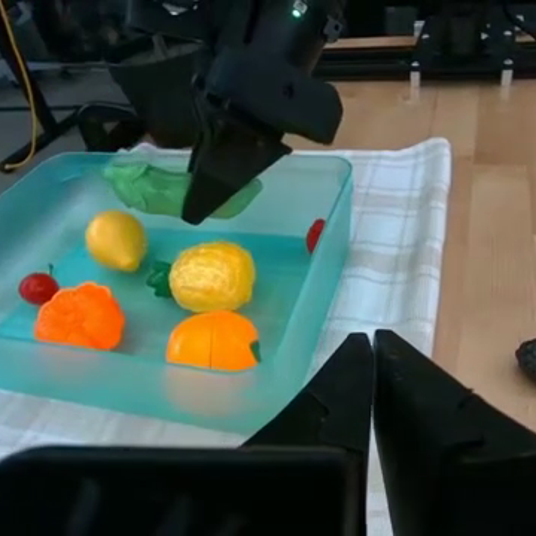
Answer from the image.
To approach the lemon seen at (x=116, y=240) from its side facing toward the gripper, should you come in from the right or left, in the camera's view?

Right.

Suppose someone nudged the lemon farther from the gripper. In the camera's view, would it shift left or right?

Left.

